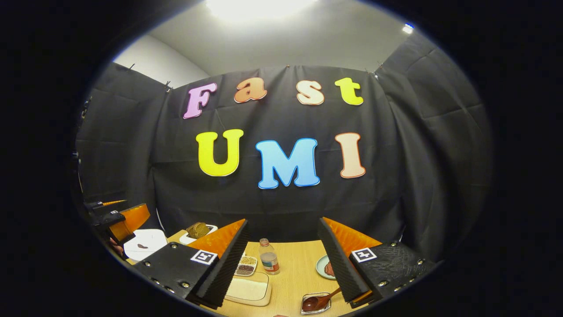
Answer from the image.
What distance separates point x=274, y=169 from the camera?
Maybe 79.4 centimeters.
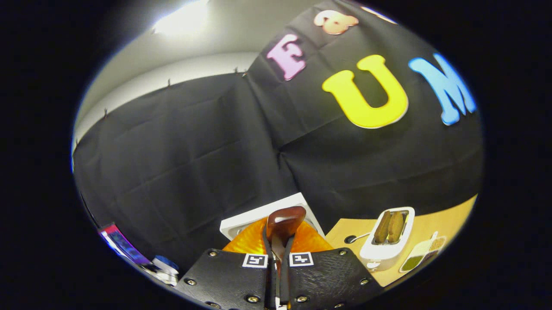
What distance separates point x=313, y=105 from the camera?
Maybe 57.1 centimeters.
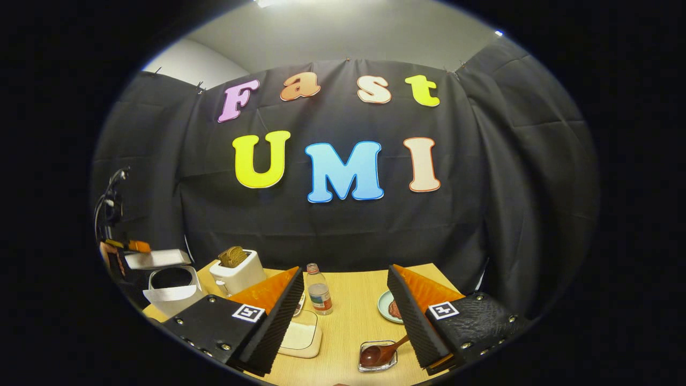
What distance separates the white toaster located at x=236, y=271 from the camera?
Maybe 42.9 centimeters.
